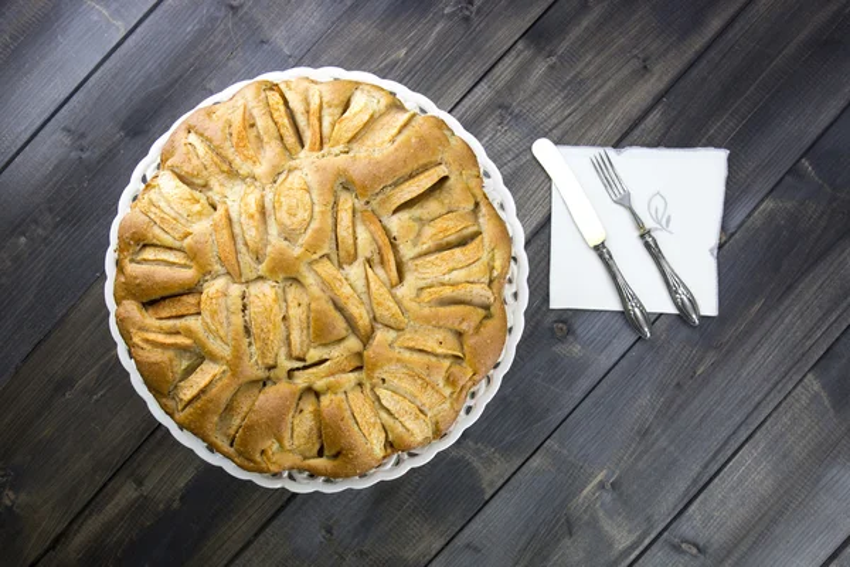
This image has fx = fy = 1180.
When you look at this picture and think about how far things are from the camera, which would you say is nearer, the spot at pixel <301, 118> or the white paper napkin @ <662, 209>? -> The spot at pixel <301, 118> is closest.
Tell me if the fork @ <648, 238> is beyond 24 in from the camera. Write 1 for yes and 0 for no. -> 1
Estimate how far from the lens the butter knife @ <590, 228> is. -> Maybe 93.6 cm.
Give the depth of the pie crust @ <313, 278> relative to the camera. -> Its depth is about 76.2 cm.
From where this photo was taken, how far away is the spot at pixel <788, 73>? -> Its depth is about 96.7 cm.
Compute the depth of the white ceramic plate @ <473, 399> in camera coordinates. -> I'd estimate 85.9 cm.
